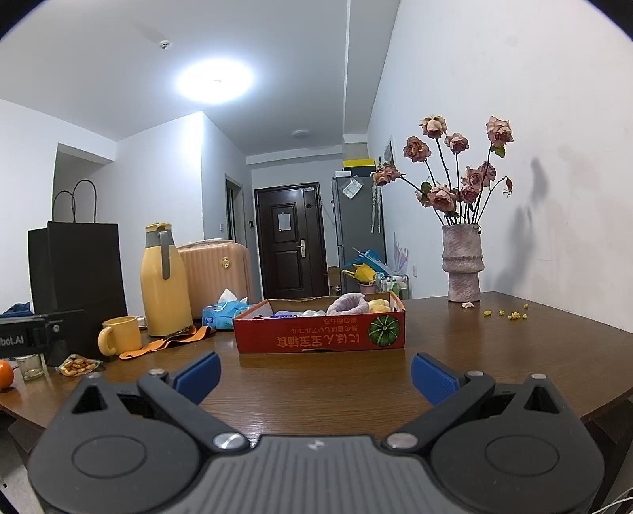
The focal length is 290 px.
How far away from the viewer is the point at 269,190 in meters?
5.109

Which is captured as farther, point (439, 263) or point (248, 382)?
point (439, 263)

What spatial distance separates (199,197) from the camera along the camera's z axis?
9.766ft

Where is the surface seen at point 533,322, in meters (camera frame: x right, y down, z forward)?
(0.496, 0.085, 0.542)

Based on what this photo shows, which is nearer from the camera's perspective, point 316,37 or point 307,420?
point 307,420

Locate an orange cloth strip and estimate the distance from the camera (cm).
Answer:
(166, 343), 64.1 cm

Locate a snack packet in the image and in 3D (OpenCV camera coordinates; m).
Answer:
[77,365], at (-0.499, 0.167, 0.442)

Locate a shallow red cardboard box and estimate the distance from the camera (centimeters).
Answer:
(321, 334), 54.1 centimeters

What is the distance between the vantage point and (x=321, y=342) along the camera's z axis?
54.3 cm

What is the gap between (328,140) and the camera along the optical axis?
4400 mm

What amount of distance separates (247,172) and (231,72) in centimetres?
268.0

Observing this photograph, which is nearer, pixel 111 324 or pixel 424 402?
pixel 424 402

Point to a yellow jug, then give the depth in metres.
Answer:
(162,280), 0.716 metres

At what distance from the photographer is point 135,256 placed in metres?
3.062

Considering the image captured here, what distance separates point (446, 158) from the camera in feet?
4.249

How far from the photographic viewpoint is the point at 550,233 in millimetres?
619

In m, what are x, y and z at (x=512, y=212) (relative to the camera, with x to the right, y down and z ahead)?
(0.654, -0.244, 0.808)

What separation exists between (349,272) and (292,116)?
221.3 cm

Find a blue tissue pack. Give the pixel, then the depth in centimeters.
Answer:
[222, 314], 76.2 centimeters

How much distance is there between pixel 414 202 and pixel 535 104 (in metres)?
1.494

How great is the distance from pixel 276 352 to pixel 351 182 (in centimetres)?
314.1

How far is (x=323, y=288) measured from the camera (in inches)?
208.05
